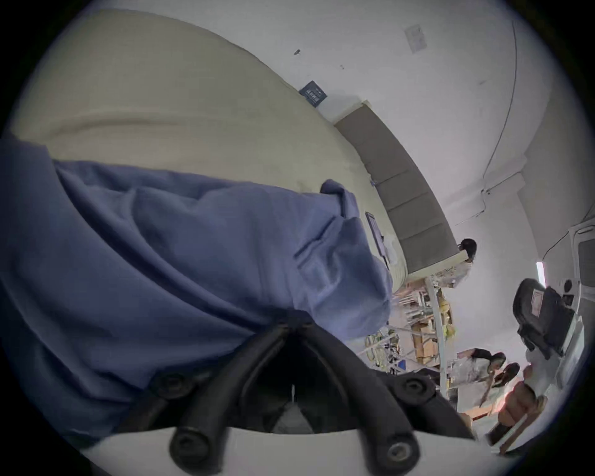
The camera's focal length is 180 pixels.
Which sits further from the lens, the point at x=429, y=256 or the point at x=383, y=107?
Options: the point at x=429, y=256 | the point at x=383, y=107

the point at x=383, y=107

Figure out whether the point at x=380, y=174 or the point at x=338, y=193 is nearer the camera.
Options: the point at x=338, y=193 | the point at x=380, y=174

the point at x=338, y=193

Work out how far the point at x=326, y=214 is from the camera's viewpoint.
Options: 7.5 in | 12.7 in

7.5 in

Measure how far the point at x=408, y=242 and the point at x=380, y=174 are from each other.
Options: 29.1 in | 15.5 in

15.5 in

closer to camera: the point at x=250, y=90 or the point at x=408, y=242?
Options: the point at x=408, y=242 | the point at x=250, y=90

the point at x=250, y=90

